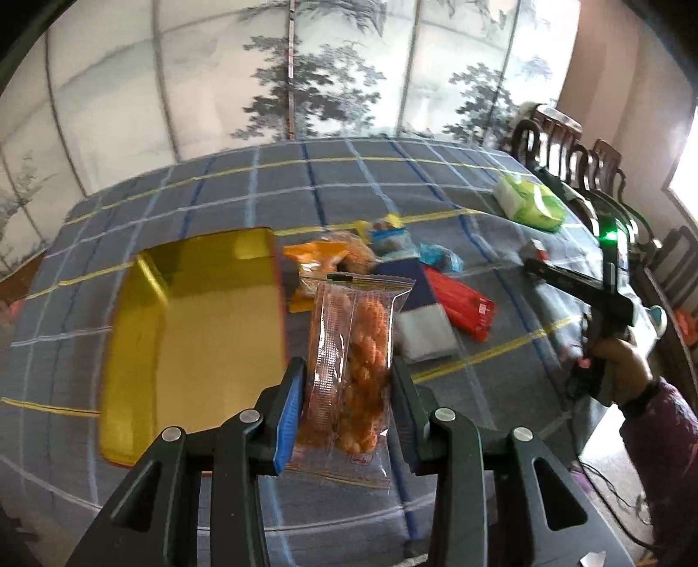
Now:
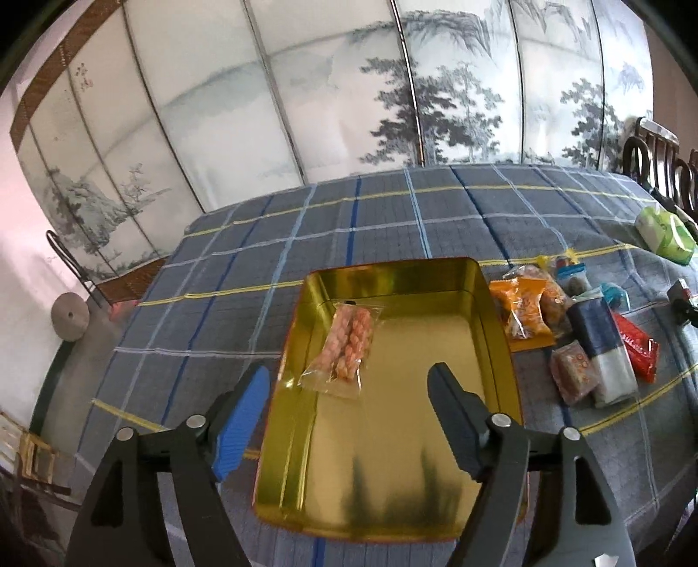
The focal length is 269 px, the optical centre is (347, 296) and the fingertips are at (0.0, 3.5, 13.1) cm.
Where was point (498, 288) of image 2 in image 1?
[293, 252]
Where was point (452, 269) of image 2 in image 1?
[246, 238]
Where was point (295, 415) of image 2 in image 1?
[131, 376]
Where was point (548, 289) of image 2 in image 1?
[352, 252]
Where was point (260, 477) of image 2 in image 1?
[104, 430]
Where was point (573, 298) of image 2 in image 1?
[379, 259]
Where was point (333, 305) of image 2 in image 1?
[163, 278]
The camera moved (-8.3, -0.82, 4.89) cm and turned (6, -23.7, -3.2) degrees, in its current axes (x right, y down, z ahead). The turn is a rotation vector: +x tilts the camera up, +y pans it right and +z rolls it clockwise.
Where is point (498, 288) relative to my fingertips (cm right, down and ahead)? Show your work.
Same point in image 1: (293, 252)
Lens distortion: too large to triangulate
Depth by eye ~ 22.7 cm
Right of the camera ~ 14.4 cm
Down from the camera ~ -0.7 cm
From the fingertips = (right, down, depth) - fingertips = (14.4, -0.7, 22.7) - (0.0, 3.5, 13.1) = (14.4, -4.2, 9.6) cm
Would closing now pinch that exact spot? no
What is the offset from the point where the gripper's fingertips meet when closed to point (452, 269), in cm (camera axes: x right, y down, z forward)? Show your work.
Same point in image 1: (246, 238)
Lens distortion: too large to triangulate
Depth by eye ~ 25.5 cm
Right of the camera ~ 10.5 cm
Down from the camera ~ -2.7 cm
From the fingertips = (right, down, depth) - fingertips = (10.5, -2.7, 25.5) - (0.0, 3.5, 13.1) = (10.5, -6.2, 12.4) cm
Would closing now pinch that exact spot? no
